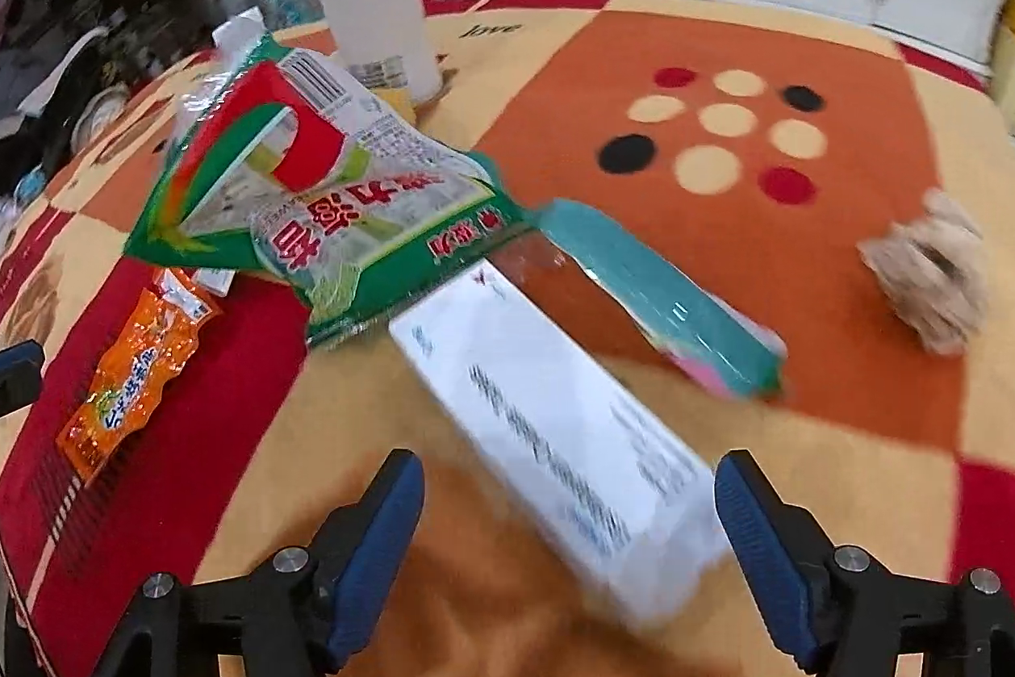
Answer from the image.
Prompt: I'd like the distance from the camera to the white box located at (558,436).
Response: 138 mm or so.

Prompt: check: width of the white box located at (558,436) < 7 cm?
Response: Yes

